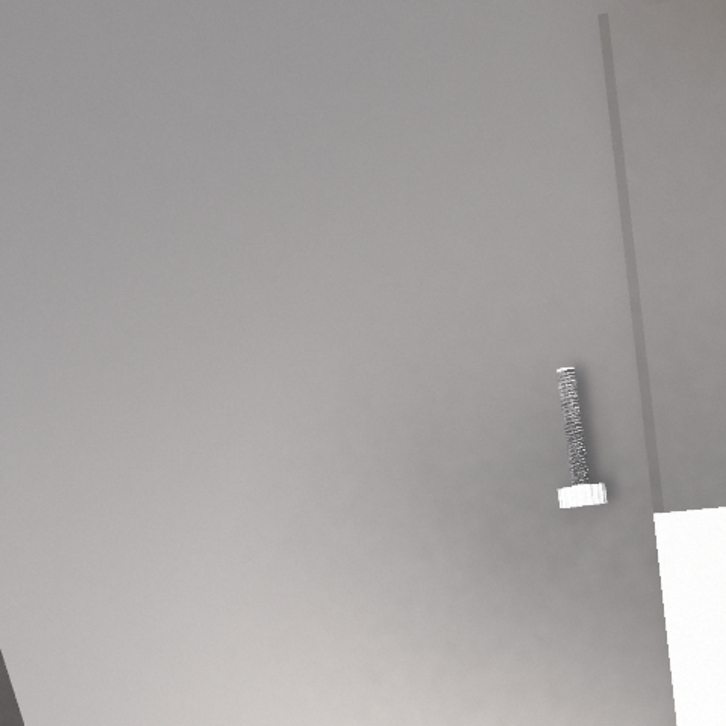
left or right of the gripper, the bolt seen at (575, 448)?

right

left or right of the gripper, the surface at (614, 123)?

right

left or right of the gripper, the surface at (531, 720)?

right

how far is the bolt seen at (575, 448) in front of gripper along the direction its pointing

around 6.5 cm

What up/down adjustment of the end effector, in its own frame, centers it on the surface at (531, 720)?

5.8 cm down

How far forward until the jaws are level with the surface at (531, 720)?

around 4.7 cm

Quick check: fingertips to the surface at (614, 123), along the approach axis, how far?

around 9.7 cm

